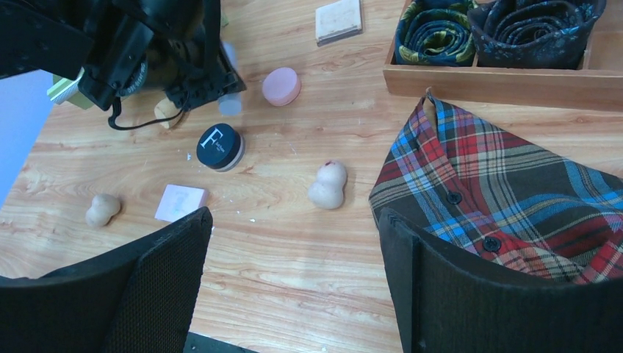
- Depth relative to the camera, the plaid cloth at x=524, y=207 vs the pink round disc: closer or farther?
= closer
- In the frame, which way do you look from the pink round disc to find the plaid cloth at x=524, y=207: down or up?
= down
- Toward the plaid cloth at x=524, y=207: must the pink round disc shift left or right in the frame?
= right
